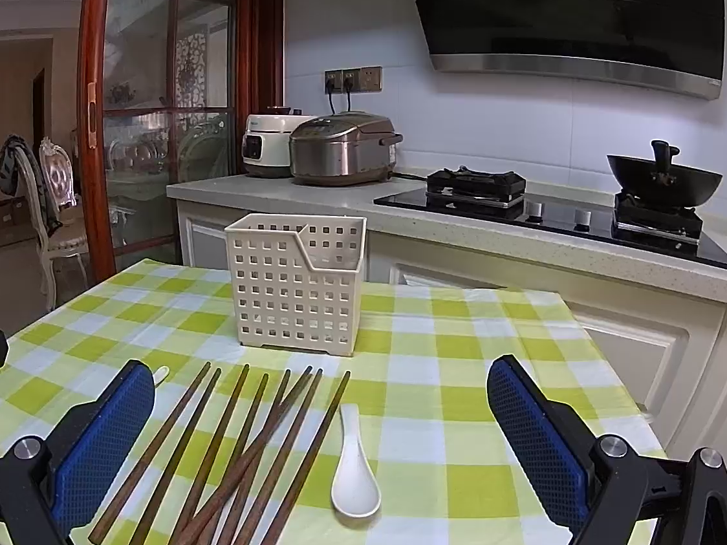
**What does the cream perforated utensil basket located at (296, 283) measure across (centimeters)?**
14.8 centimeters

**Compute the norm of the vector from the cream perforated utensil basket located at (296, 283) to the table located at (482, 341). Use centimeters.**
25.1 centimeters

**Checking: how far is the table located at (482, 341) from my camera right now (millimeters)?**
476 millimeters

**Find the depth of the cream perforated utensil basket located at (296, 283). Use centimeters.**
43.3 centimeters

